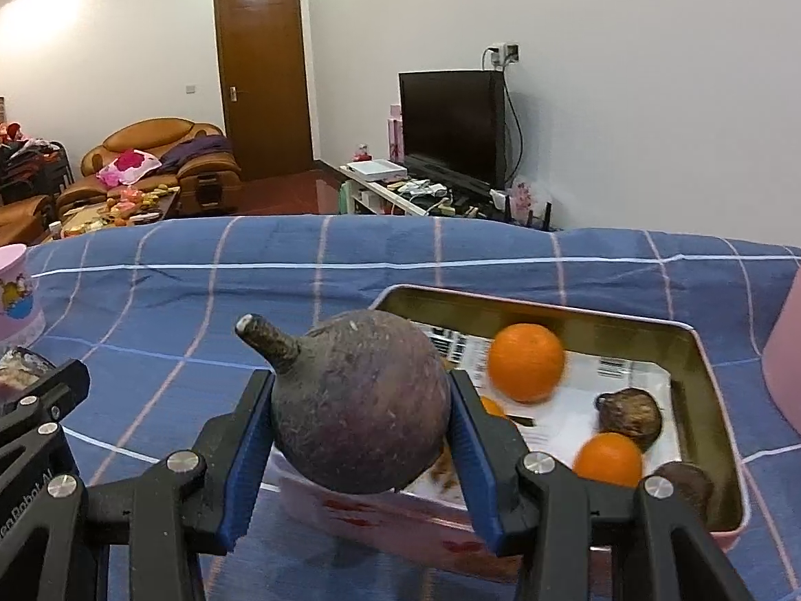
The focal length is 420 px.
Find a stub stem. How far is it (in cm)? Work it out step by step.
Position in the image: (269, 342)
Endpoints: (243, 315), (294, 362)
Size in pixels = sqrt((294 - 243)**2 + (362 - 315)**2) = 69 px
True size ~ 1.6 cm
Depth = focal length * true size / size in pixels = 420 * 1.6 / 69 = 9.7 cm
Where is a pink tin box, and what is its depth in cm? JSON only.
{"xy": [696, 345], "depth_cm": 18.1}
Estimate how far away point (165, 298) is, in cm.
33.7
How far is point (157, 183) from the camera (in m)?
2.798
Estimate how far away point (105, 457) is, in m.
0.196
